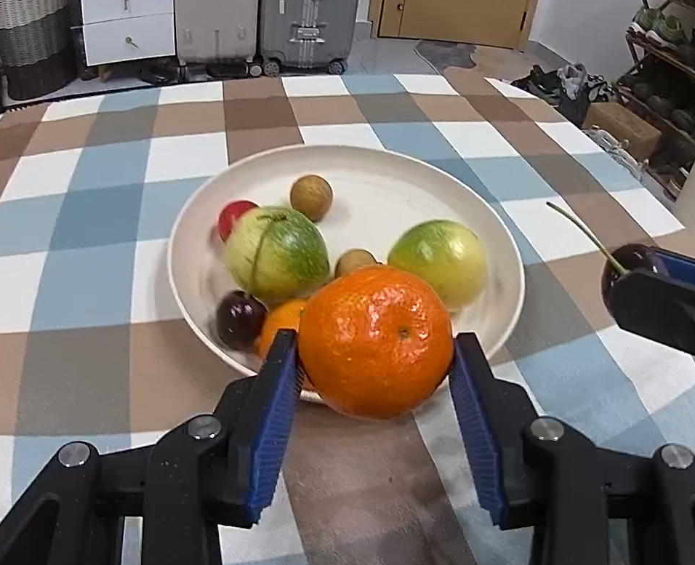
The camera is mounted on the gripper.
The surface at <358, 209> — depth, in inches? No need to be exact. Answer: Around 13 in.
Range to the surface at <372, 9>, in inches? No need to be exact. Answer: Around 95 in.
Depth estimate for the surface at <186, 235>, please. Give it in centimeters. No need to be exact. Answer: Around 28 cm.
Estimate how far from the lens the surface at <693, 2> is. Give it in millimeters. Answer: Around 1011 mm.
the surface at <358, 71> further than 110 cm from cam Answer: Yes.
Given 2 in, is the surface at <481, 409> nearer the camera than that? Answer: No.
